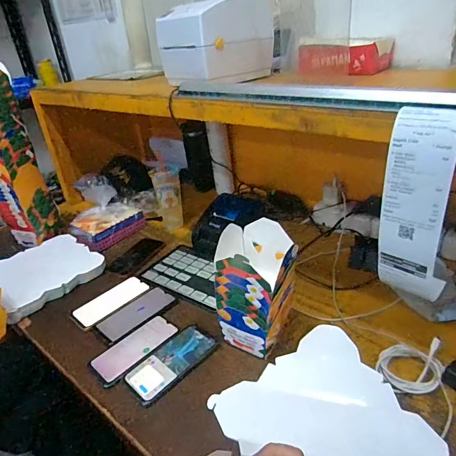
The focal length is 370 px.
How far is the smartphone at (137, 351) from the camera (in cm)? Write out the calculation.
Opposite edges: (98, 374), (169, 323)
Physical span across the view ≈ 16.7 cm
Span in pixels = √((169 − 98)² + (374 − 323)²) = 87 px
Distance from the camera = focal length × physical span / span in pixels = 370 × 16.7 / 87 = 71.0 cm
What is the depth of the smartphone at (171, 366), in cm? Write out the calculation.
Opposite edges: (134, 393), (207, 335)
Physical span across the view ≈ 16.8 cm
Span in pixels = √((207 − 134)² + (393 − 335)²) = 93 px
Distance from the camera = focal length × physical span / span in pixels = 370 × 16.8 / 93 = 66.8 cm
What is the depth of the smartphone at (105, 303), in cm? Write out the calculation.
Opposite edges: (78, 322), (143, 282)
Physical span across the view ≈ 17.5 cm
Span in pixels = √((143 − 78)² + (322 − 282)²) = 76 px
Distance from the camera = focal length × physical span / span in pixels = 370 × 17.5 / 76 = 85.2 cm
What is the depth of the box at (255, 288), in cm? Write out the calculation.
Opposite edges: (264, 217), (249, 353)
Physical span across the view ≈ 23.3 cm
Span in pixels = √((264 − 249)² + (353 − 217)²) = 137 px
Distance from the camera = focal length × physical span / span in pixels = 370 × 23.3 / 137 = 62.9 cm
